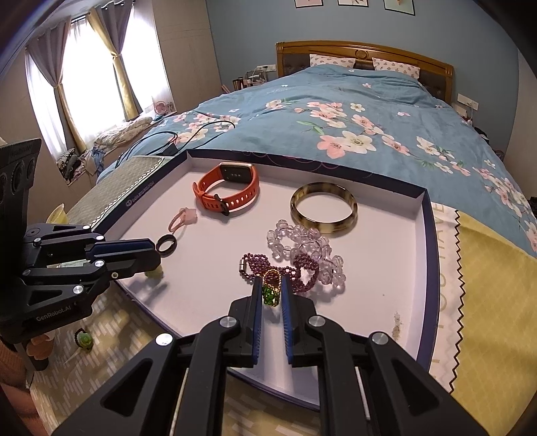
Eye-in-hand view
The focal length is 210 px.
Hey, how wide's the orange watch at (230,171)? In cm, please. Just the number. 6.5
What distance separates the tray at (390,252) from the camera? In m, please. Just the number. 0.146
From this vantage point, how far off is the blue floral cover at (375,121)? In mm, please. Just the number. 559
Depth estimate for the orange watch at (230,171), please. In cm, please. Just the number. 21.9
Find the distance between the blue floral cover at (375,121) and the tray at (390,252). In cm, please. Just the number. 62.7
